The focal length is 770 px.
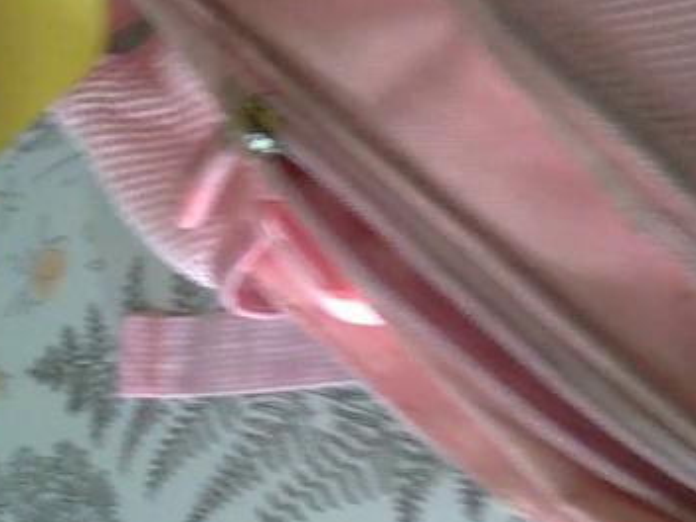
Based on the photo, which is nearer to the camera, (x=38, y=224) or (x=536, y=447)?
(x=536, y=447)

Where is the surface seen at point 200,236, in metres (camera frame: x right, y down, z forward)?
(-0.035, -0.006, 0.190)

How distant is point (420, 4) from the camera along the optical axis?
0.149 meters

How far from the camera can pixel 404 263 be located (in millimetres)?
150

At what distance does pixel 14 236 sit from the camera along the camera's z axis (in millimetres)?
277

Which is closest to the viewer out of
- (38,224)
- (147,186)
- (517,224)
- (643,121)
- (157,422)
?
(643,121)

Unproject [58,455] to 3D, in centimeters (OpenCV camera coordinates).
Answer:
(-9.2, 6.2, 24.5)

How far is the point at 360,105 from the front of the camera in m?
0.155

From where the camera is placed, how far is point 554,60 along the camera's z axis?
122 mm

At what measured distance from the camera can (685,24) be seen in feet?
0.373

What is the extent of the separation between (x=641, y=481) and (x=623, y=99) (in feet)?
0.205

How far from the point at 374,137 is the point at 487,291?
0.125ft

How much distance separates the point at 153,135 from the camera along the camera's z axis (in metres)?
0.207

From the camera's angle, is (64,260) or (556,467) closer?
(556,467)

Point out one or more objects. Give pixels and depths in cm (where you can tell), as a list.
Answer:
- loose pink strap [226, 352]: 23.3 cm
- bag [683, 192]

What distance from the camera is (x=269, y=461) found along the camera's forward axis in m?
0.218

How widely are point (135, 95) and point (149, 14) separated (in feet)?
0.102

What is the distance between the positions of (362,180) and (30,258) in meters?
0.165
